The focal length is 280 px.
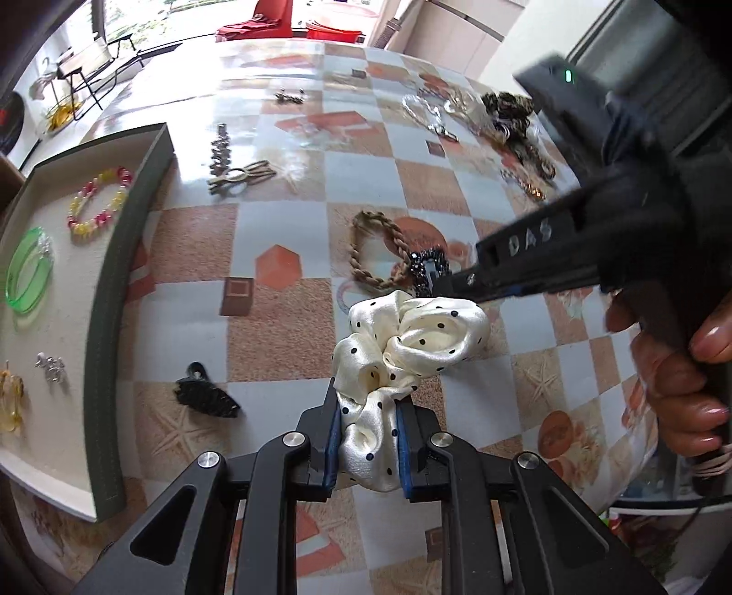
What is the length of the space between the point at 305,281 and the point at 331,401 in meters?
0.097

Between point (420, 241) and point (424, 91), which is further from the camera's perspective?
point (424, 91)

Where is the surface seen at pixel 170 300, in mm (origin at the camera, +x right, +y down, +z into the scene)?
(-127, -8, 147)

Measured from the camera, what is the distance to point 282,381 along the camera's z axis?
153 millimetres

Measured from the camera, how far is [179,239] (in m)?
0.161

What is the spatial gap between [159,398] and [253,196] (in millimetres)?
154

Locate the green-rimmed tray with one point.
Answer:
(111,297)

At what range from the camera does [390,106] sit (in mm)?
274

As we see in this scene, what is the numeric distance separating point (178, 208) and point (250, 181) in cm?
6.1

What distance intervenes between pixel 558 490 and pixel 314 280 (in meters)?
0.167

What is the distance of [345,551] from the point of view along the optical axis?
4.81 inches

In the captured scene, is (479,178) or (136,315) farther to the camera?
(479,178)

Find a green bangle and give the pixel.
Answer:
(30, 270)

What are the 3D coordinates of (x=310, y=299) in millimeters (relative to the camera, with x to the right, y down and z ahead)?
(-37, -8, 173)

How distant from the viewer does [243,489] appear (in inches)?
2.47

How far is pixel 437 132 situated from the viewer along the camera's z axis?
27.5 centimetres

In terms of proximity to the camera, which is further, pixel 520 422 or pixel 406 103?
pixel 406 103

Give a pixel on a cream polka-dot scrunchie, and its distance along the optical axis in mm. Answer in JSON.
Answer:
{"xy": [407, 348], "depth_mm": 101}

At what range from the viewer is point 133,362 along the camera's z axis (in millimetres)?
128

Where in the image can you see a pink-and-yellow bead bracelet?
(99, 204)

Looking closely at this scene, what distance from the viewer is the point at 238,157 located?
195 mm
